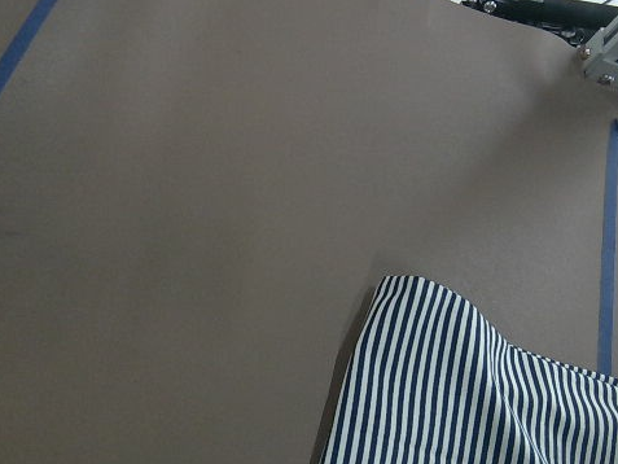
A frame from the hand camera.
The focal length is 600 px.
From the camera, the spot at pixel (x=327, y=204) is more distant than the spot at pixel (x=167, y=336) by 5.3 cm.
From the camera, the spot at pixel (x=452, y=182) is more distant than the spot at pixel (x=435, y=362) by 5.6 cm.
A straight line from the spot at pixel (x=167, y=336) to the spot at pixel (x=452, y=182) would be 20.7 cm long.
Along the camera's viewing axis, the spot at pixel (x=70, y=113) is 35.7 cm out.
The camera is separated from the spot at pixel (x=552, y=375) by 35.7 cm.
